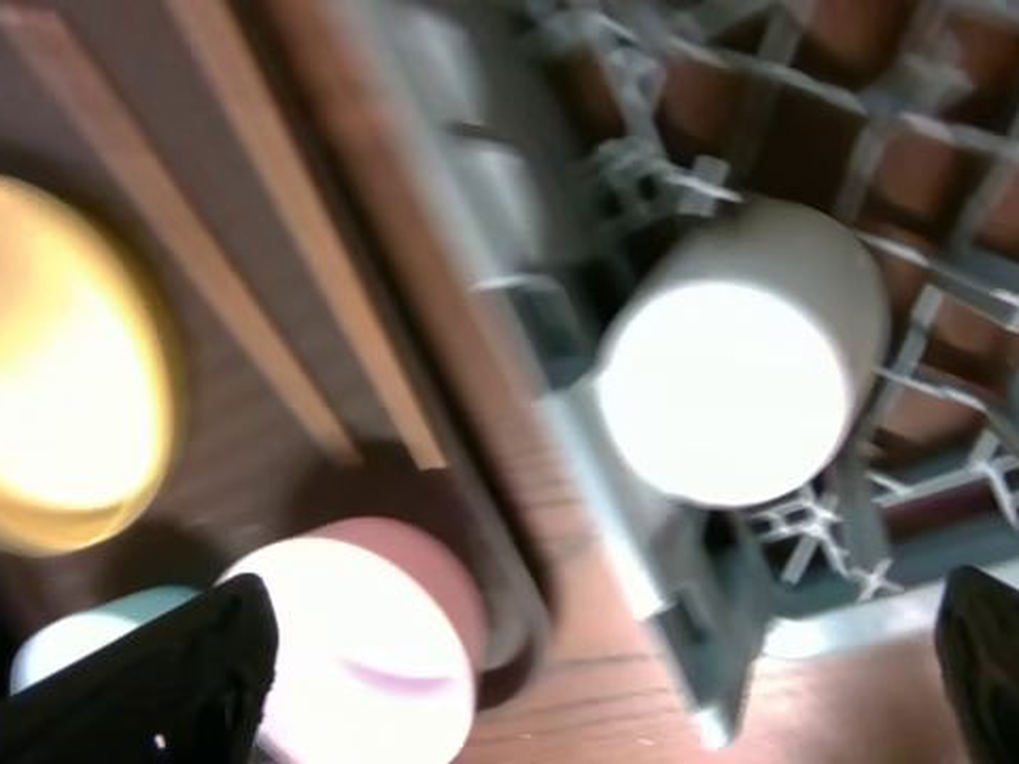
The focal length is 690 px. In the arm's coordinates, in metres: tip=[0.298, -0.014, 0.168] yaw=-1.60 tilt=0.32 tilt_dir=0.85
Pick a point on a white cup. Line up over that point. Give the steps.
White cup: pixel (748, 336)
Where the gripper would land: (670, 457)
Offset right in the image ≈ 0.017 m
Offset up in the image ≈ 0.030 m
Image right, in the arm's axes = (cos(yaw), sin(yaw)) = (cos(-1.60), sin(-1.60)) = (-0.029, -1.000)
Image up, in the arm's axes = (-sin(yaw), cos(yaw)) = (1.000, -0.029)
Move = offset right × image right + offset up × image up = 0.017 × (-0.029, -1.000) + 0.030 × (1.000, -0.029) = (0.030, -0.018) m
Goal = tip + move = (0.298, -0.014) + (0.030, -0.018) = (0.328, -0.032) m
Length of the move = √(0.030² + (-0.018)²) = 0.035 m
Lined up before moving (within 0.02 m)? 0.035 ≥ 0.02, so no
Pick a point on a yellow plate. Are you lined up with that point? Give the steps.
Yellow plate: pixel (49, 402)
Where the gripper would land: (670, 457)
Offset right in the image ≈ -0.332 m
Offset up in the image ≈ -0.035 m, after correcting for the viewing angle (in raw pixels, the point is above the landing spot)
Image right, in the arm's axes = (cos(yaw), sin(yaw)) = (cos(-1.60), sin(-1.60)) = (-0.029, -1.000)
Image up, in the arm's axes = (-sin(yaw), cos(yaw)) = (1.000, -0.029)
Move = offset right × image right + offset up × image up = -0.332 × (-0.029, -1.000) + (-0.035) × (1.000, -0.029) = (-0.025, 0.333) m
Goal = tip + move = (0.298, -0.014) + (-0.025, 0.333) = (0.273, 0.319) m
Length of the move = √((-0.025)² + 0.333²) = 0.334 m
Lined up (within 0.02 m)? 0.334 ≥ 0.02, so no
